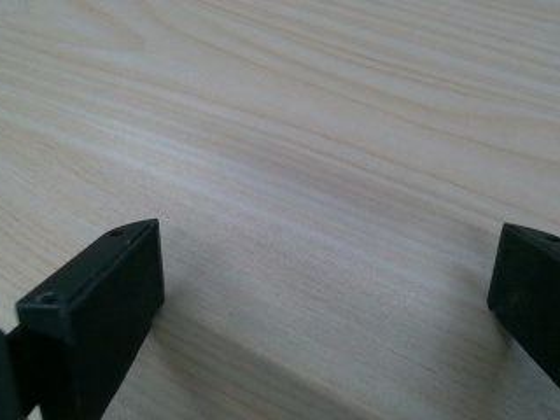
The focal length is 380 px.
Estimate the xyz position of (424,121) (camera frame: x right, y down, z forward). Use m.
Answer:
(0.049, -0.030, 0.128)

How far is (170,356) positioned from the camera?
0.311 ft

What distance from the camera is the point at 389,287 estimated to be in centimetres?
10.2

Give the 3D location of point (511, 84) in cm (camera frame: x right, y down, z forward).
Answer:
(8.4, -4.5, 13.5)

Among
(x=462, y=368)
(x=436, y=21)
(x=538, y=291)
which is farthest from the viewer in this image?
(x=436, y=21)

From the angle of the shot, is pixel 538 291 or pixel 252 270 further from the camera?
pixel 252 270

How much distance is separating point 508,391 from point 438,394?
0.017m

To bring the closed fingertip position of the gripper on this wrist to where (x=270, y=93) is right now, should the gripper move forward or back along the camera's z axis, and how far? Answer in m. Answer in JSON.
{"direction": "forward", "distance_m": 0.023}

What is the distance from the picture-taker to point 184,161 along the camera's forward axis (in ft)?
0.400

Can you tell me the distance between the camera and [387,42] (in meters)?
0.147

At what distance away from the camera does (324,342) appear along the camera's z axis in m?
0.096

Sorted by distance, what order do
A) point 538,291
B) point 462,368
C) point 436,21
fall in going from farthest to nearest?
point 436,21
point 462,368
point 538,291

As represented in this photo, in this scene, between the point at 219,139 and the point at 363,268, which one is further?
the point at 219,139

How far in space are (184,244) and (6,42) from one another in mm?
118

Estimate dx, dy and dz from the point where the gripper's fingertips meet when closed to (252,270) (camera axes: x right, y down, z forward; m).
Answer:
(-0.019, 0.010, -0.007)

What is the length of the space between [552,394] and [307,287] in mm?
63

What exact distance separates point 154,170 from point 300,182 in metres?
0.046

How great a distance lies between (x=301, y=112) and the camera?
13.1cm

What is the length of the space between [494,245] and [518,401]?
40 mm

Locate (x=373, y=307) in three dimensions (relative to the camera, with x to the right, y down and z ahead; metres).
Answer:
(0.025, 0.025, 0.099)

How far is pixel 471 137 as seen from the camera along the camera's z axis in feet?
0.408

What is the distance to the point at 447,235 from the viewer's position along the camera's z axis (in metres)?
0.108

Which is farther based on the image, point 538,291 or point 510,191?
point 510,191

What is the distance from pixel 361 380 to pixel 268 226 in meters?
0.047

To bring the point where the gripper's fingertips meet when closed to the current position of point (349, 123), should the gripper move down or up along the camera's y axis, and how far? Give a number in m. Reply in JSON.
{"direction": "up", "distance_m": 0.036}

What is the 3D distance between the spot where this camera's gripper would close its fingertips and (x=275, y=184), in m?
0.020

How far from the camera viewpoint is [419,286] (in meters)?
0.101
